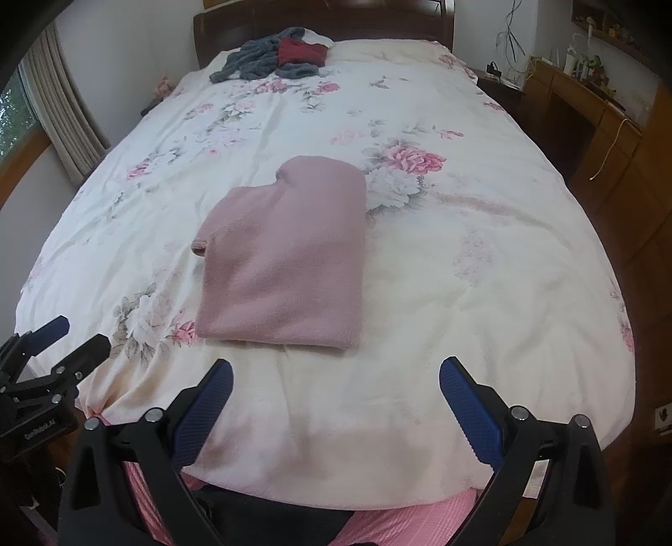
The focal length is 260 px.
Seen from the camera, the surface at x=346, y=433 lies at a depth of 244mm.
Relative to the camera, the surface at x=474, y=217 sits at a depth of 361mm.
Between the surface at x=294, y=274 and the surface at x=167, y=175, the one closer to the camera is the surface at x=294, y=274.
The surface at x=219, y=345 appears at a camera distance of 305mm.
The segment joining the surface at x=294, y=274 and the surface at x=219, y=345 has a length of 139mm.
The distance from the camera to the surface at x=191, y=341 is 310mm.
